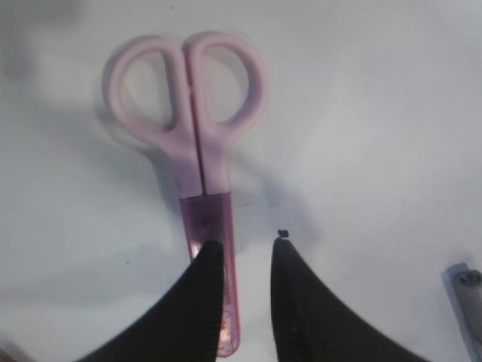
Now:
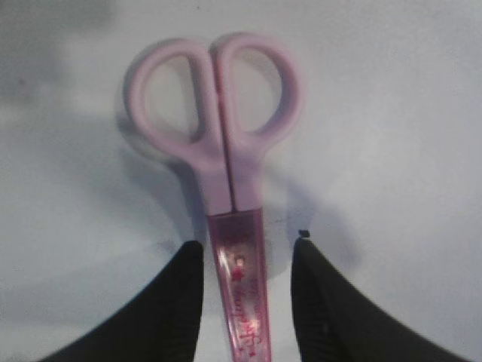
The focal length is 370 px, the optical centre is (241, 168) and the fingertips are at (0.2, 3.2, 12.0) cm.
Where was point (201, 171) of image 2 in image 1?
[174, 158]
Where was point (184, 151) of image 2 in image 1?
[159, 139]
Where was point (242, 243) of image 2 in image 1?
[212, 225]
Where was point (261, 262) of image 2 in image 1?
[230, 240]
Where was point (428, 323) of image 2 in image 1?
[380, 300]
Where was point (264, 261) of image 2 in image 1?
[233, 241]
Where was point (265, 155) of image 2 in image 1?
[233, 144]
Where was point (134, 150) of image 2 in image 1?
[112, 138]
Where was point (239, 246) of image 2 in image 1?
[209, 227]
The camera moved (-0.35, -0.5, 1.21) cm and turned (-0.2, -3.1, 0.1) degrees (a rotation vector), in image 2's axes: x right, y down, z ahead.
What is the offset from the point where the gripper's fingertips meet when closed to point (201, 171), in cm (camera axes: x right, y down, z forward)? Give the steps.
Match in image 1: (174, 158)
Lens distortion: small
Corrected for the turn = (174, 158) rotated by (0.2, 3.1, -0.1) degrees = (194, 157)
Parallax in y = 157 - 171 = -14 px
Pixels from centre = 157 - 168 = -11 px
Depth = (focal length * move down - pixels from centre * move ahead) / parallax = (370 * (-0.5) - (-11) * 1.21) / (-14) = (-185 - (-13.31)) / (-14) = -171.69 / (-14) = 12.3 cm
Right of the camera = (x - centre x) * depth / focal length = (201 - 241) * 12.3 / 370 = -1.3 cm
Down from the camera = (y - centre y) * depth / focal length = (171 - 168) * 12.3 / 370 = 0.1 cm
From the fingertips = (right, down, depth) - fingertips = (-1.3, 0.1, 12.3) - (0.2, 3.2, 12.0) = (-1.5, -3.1, 0.3) cm
Between the fingers? no
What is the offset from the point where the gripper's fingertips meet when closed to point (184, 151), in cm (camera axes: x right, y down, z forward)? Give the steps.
Match in image 1: (159, 139)
Lens distortion: small
Corrected for the turn = (159, 139) rotated by (0.2, 3.1, -0.1) degrees = (180, 138)
Parallax in y = 138 - 151 = -13 px
Pixels from centre = 138 - 168 = -30 px
Depth = (focal length * move down - pixels from centre * move ahead) / parallax = (370 * (-0.5) - (-30) * 1.21) / (-13) = (-185 - (-36.3)) / (-13) = -148.7 / (-13) = 11.4 cm
Right of the camera = (x - centre x) * depth / focal length = (184 - 241) * 11.4 / 370 = -1.8 cm
Down from the camera = (y - centre y) * depth / focal length = (151 - 168) * 11.4 / 370 = -0.5 cm
From the fingertips = (right, down, depth) - fingertips = (-1.8, -0.5, 11.4) - (0.2, 3.2, 12.0) = (-2.0, -3.7, -0.6) cm
Between the fingers? no
